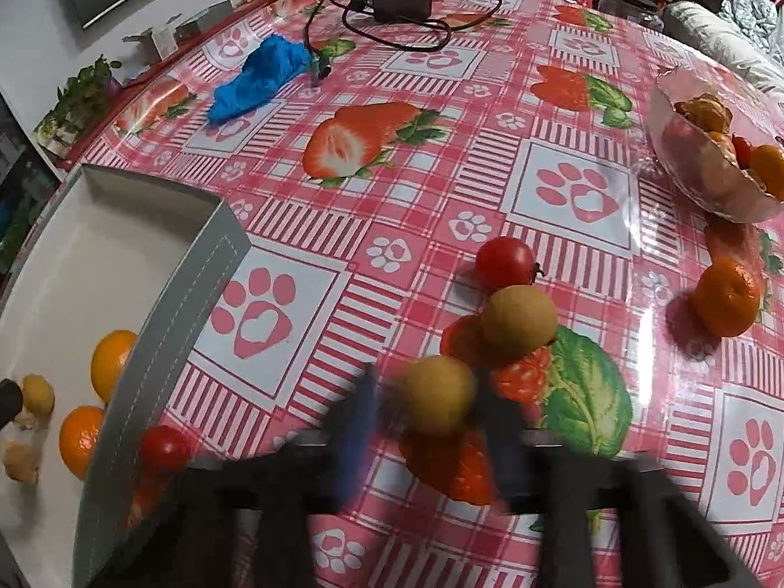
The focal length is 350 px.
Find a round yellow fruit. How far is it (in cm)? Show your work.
Pixel: (438, 393)
Edges: (402, 405), (476, 386)
Apparent size = √((476 - 402)² + (405 - 386)²) = 76 px
True size ≈ 2.4 cm
Distance from the camera = focal length · true size / apparent size = 350 · 2.4 / 76 = 11.1 cm
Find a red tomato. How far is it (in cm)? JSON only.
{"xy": [503, 262], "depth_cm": 13.1}
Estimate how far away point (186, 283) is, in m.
0.122
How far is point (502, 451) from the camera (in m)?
0.077
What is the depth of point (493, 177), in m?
0.177
